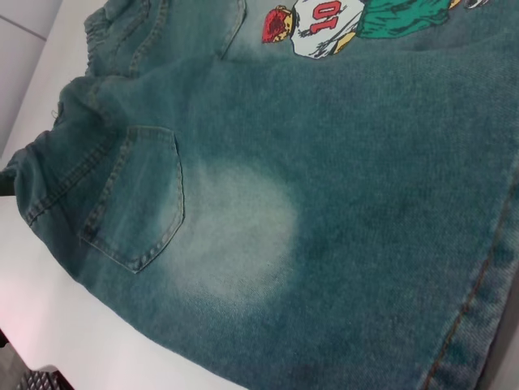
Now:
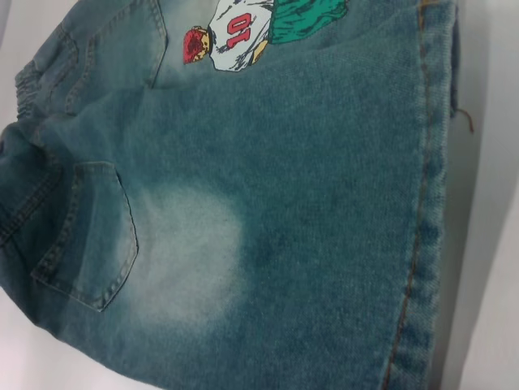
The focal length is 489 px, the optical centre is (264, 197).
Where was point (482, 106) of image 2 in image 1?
out of view
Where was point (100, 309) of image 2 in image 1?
[135, 271]
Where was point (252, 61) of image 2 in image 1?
[334, 51]
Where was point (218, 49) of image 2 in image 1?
[300, 32]
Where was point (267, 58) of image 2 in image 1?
[351, 51]
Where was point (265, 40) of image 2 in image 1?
[353, 32]
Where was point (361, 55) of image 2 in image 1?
[460, 64]
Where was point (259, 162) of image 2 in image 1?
[327, 155]
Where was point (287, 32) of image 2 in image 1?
[378, 28]
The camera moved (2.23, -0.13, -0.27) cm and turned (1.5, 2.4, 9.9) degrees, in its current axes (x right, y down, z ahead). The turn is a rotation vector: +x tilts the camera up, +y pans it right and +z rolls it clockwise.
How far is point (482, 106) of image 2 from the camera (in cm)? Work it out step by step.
In image 1: out of view, so can't triangulate
Depth ≈ 19.6 cm
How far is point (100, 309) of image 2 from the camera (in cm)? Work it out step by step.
In image 1: (135, 271)
Lens distortion: small
Without the rotation = (135, 271) rotated by (-1.5, -2.4, -9.9) degrees = (128, 308)
Parallax in x = 128 - 100 = 28 px
Pixels from centre = 128 - 264 = -136 px
Depth = (focal length * move right - pixels from centre * move ahead) / parallax = (489 * 2.23 - (-136) * (-0.27)) / 28 = (1090.47 - 36.72) / 28 = 1053.75 / 28 = 37.6 cm
